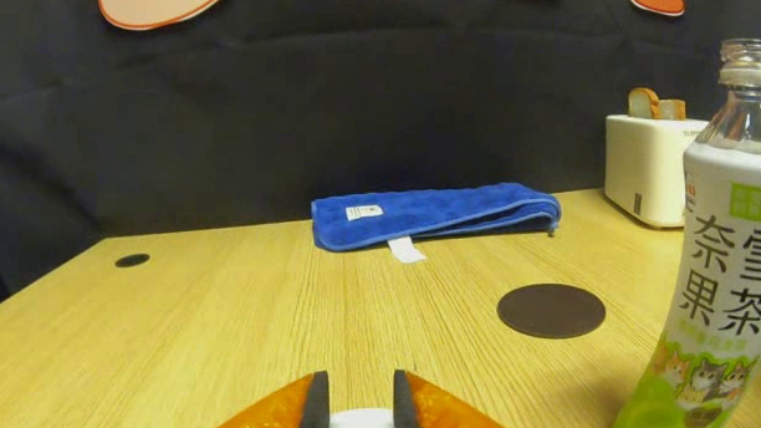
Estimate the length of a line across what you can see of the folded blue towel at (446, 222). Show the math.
Actual size ~ 33.5 cm
Edges: (314, 233), (560, 214)
Apparent size = sqrt((560 - 314)**2 + (233 - 214)**2) = 247 px
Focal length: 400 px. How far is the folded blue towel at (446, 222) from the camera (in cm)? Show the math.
Depth = focal length * actual size / apparent size = 400 * 33.5 / 247 = 54.3 cm
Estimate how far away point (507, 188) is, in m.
0.547
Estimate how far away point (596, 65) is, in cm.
50.6
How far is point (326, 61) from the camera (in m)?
0.543
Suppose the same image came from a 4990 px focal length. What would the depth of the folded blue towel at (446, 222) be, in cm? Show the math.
Depth = focal length * actual size / apparent size = 4990 * 33.5 / 247 = 676.8 cm
